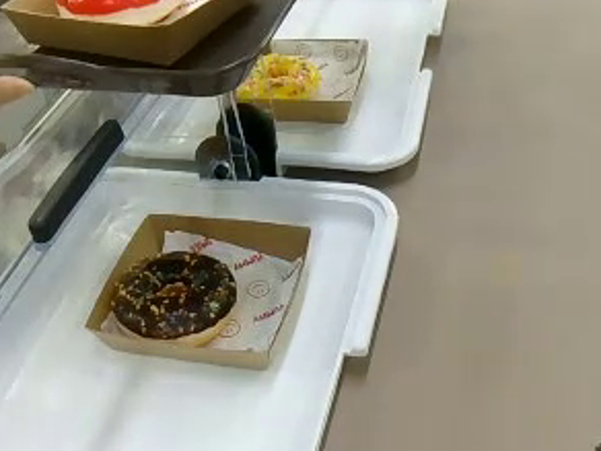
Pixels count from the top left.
* **pixel (546, 324) camera depth:** 53.1 centimeters
* **closest between pixel (75, 400) and pixel (532, 33):** pixel (75, 400)
* **Euclidean distance pixel (3, 449) to pixel (447, 7):** 76.9 centimeters
* **camera range to pixel (3, 449):** 47.7 centimeters
* **pixel (546, 324) ↔ pixel (280, 248) distance:** 21.4 centimeters
